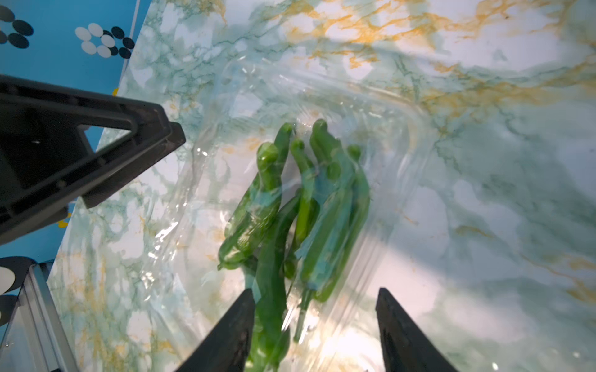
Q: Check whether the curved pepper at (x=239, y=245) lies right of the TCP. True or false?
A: false
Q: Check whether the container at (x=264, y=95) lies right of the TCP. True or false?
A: false
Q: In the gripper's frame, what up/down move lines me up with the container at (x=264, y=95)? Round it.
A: 7 cm up.
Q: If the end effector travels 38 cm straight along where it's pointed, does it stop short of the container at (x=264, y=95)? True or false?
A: false
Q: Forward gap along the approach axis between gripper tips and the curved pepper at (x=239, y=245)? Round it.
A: 5 cm forward.
